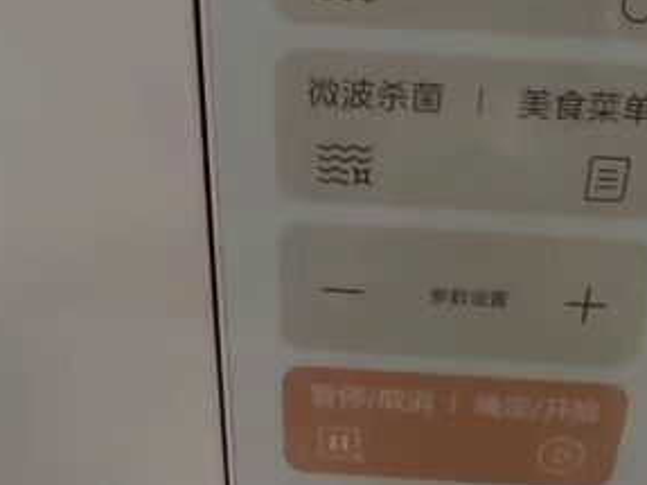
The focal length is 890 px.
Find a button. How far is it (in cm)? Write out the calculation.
Location: (366, 289)
Endpoints: (283, 287), (645, 304)
Apparent span = √((645 − 283)² + (304 − 287)²) = 362 px
Real span ≈ 5.8 cm
Depth = focal length × real span ÷ apparent span = 890 × 5.8 ÷ 362 = 14.3 cm
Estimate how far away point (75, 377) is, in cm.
15.5
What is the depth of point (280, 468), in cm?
16.2
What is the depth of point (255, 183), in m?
0.134
